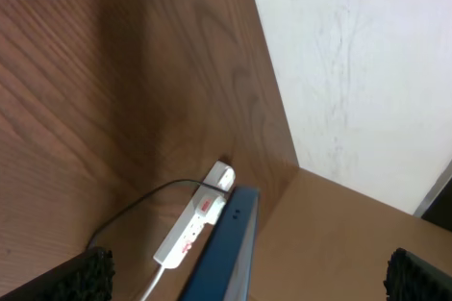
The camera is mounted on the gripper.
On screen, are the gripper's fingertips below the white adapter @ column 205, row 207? yes
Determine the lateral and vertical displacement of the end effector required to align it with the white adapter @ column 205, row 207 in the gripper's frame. 3.2 inches to the left, 9.3 inches down
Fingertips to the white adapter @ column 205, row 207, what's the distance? 17.2 inches
